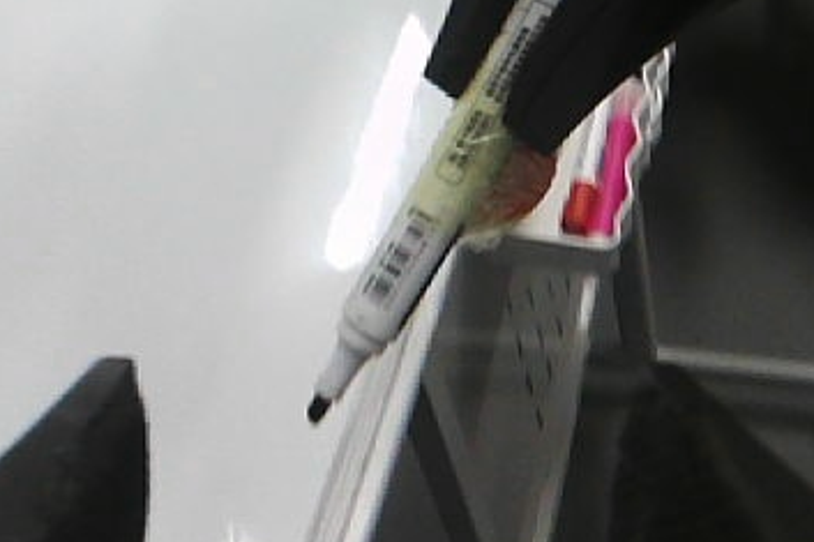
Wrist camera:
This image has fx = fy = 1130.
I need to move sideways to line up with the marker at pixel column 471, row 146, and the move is 2 centimeters to the right.
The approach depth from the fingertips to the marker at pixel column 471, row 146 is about 11 centimeters.
